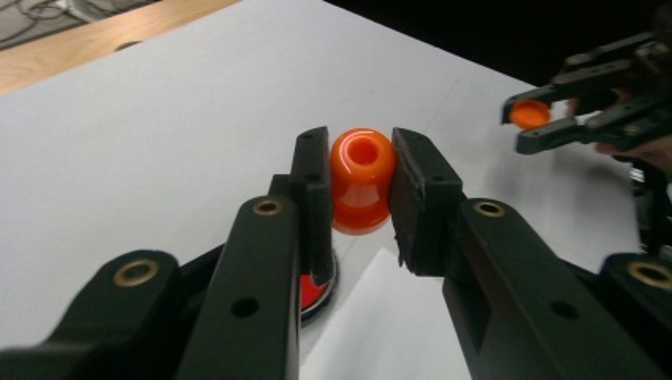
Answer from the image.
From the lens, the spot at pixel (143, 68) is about 32.0 cm away.
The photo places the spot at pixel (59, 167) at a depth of 23.5 cm.
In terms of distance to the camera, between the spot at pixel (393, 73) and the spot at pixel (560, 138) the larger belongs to the spot at pixel (393, 73).
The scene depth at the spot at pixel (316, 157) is 9.1 cm.
